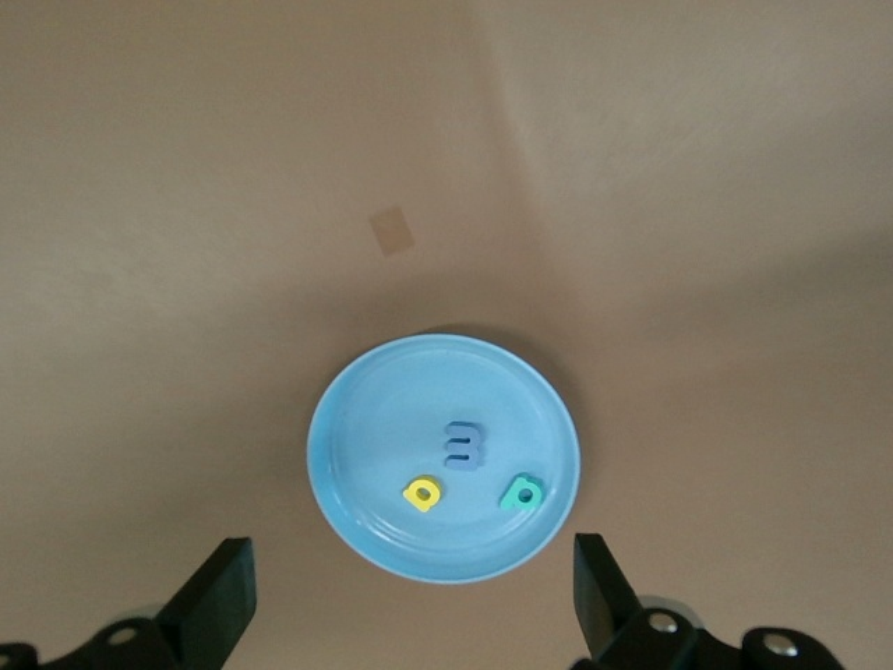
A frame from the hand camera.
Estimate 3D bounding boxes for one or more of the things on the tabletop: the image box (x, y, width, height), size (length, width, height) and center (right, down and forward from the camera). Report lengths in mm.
- blue plate: [308, 335, 272, 248], [192, 192, 21], [-2, 94, 404] mm

